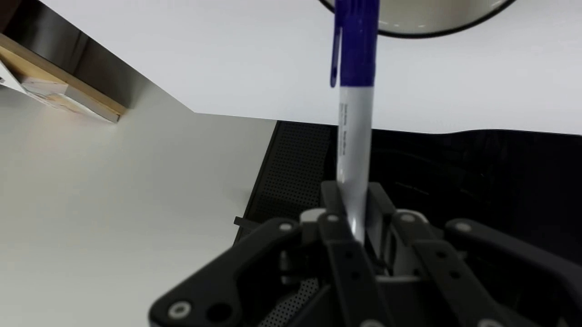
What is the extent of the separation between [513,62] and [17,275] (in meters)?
1.488

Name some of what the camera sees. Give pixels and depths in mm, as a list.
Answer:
- pen [356, 122]: 145 mm

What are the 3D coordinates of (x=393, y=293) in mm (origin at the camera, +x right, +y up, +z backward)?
(27, -35, -91)

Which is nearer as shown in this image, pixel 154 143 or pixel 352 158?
pixel 352 158

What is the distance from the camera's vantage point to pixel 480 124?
40.1cm

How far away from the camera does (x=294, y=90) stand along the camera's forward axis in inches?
18.21

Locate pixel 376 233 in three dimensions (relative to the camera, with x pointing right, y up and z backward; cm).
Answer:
(3.8, -3.1, -15.2)

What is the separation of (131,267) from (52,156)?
614 millimetres

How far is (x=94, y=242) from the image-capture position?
3.558ft

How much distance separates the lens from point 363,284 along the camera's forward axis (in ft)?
0.278

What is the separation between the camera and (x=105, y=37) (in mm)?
483

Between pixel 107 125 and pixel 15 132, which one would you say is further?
pixel 15 132

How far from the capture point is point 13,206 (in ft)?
4.120

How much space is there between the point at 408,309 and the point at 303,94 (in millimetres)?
404

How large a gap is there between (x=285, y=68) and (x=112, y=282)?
0.939m

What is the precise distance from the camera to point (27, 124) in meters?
1.395

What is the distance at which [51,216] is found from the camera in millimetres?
1180

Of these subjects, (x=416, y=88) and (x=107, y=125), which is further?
(x=107, y=125)
